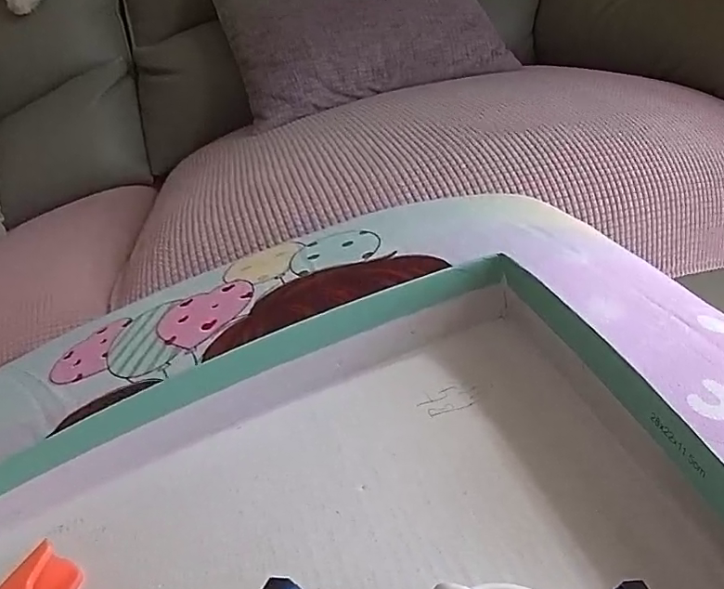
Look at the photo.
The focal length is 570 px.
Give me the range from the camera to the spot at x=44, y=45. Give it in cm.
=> 87.5 centimeters
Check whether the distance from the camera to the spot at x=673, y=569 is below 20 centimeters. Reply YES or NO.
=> YES
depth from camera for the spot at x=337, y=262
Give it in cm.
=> 33.9 centimeters
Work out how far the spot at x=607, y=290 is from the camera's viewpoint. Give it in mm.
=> 260 millimeters
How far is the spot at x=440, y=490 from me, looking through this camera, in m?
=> 0.176 meters
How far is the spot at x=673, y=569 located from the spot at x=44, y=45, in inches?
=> 45.6 inches
